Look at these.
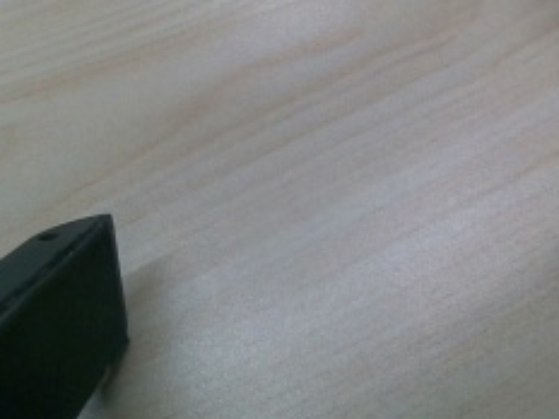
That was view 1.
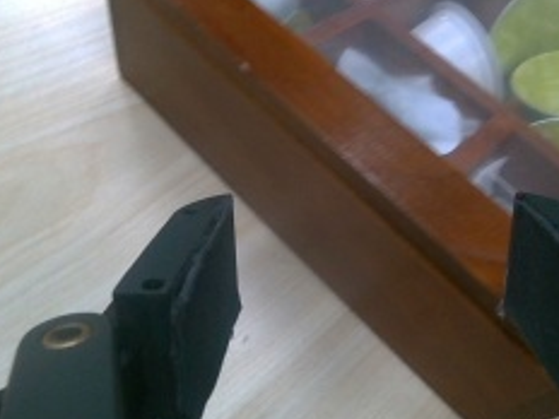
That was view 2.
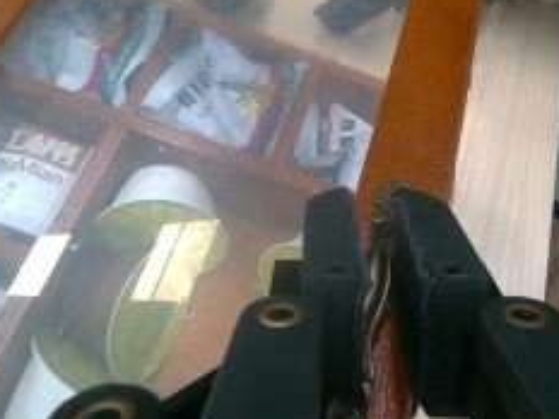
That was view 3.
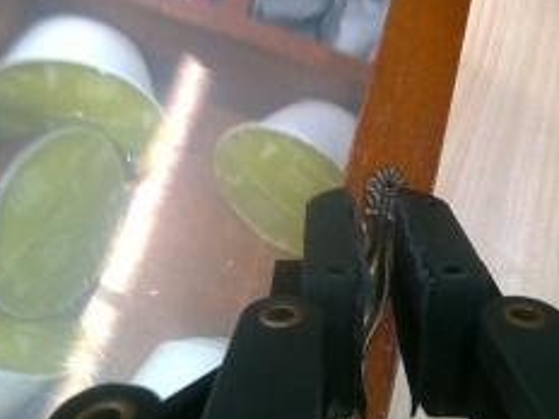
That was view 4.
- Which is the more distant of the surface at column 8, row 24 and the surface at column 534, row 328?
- The surface at column 8, row 24
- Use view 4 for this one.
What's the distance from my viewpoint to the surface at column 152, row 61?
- 15.6 cm
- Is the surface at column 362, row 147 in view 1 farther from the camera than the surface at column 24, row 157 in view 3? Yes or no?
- No
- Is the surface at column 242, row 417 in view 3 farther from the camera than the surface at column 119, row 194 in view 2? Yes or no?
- No
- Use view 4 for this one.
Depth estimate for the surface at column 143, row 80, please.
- 15.3 cm
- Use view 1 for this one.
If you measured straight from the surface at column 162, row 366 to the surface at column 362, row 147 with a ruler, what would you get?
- 6.0 cm
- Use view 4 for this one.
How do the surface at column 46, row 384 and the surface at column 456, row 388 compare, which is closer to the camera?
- The surface at column 456, row 388
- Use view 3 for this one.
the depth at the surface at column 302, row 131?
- 17.6 cm
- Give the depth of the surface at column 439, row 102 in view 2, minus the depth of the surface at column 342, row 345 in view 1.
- 7.4 cm
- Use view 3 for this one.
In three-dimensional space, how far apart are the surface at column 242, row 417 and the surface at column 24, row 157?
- 17.3 cm
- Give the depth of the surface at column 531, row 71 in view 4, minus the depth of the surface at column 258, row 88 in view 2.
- 7.6 cm
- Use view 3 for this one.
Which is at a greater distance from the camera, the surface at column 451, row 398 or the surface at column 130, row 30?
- The surface at column 130, row 30
